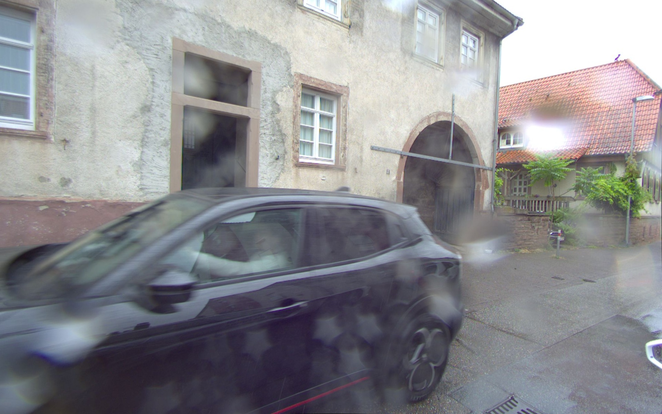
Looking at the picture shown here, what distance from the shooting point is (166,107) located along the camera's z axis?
5.26 m

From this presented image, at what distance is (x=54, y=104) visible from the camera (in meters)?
4.43

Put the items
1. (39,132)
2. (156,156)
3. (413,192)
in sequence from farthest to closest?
(413,192) → (156,156) → (39,132)

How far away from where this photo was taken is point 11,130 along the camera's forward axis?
13.7 feet

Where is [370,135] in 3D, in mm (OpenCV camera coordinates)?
(861, -1650, 7836)

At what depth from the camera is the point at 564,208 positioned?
16.9 m

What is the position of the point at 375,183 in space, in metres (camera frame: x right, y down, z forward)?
(0.99, -0.58, 8.00)

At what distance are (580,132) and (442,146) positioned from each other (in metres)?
11.6

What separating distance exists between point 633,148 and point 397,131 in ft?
47.5

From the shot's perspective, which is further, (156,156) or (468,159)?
(468,159)

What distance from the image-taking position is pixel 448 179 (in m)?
11.7

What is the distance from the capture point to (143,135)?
5077 millimetres

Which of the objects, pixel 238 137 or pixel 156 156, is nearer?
pixel 156 156

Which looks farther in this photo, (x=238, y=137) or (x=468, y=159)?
(x=468, y=159)

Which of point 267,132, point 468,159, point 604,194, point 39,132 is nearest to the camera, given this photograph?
point 39,132

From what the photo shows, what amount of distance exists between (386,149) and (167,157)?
4819 millimetres

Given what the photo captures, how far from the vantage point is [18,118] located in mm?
4384

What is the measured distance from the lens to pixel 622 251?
492 inches

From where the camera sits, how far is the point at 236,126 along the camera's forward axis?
25.1 feet

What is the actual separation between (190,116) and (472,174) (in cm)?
844

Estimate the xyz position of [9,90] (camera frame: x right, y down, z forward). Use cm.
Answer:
(-442, -156, 463)

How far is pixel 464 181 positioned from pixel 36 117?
35.0 feet

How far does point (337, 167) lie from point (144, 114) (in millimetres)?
3718
